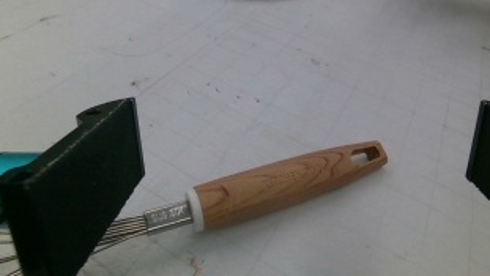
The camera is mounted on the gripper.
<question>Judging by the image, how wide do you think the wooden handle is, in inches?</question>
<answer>1</answer>
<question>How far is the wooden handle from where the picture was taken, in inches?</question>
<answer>6</answer>
